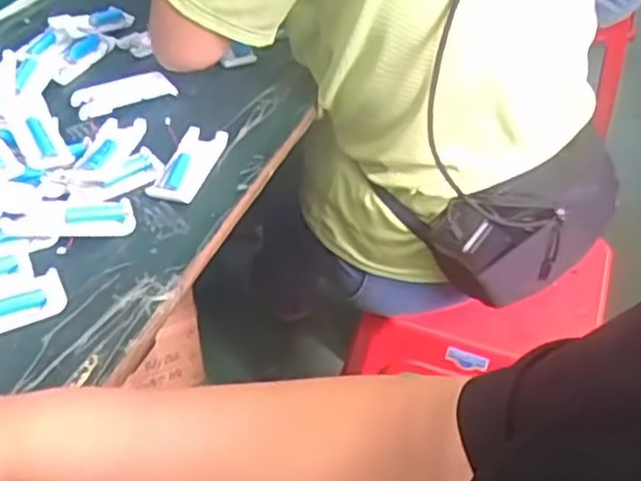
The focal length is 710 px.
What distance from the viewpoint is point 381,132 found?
0.713 metres

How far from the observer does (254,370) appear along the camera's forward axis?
147.1 cm

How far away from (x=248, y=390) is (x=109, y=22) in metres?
0.585

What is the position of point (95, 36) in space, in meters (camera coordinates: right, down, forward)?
(-0.262, -0.237, 0.818)

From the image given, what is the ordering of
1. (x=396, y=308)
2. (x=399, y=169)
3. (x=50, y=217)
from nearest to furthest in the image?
(x=50, y=217)
(x=399, y=169)
(x=396, y=308)

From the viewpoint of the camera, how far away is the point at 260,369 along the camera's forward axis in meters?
1.474

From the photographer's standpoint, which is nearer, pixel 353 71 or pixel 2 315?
pixel 2 315

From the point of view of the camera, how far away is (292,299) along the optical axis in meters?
1.513

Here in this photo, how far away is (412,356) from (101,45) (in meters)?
0.544

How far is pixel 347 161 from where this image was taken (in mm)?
785

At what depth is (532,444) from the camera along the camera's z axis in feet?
1.102

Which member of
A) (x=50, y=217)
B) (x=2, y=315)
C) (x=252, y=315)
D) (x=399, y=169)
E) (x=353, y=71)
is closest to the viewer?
(x=2, y=315)

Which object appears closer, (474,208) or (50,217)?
(50,217)

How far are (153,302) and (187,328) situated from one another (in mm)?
744

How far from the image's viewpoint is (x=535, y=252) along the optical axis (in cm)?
77.9

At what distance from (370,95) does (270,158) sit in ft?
0.371

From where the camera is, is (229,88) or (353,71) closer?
(353,71)

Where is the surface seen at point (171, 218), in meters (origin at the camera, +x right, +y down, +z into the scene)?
(-0.128, -0.019, 0.604)

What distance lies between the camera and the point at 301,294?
151.3 cm

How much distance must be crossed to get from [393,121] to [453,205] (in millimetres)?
108

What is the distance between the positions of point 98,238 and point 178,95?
0.755ft

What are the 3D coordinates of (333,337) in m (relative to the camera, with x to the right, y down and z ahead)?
(0.027, 0.206, 1.512)

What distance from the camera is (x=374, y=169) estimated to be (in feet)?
2.478
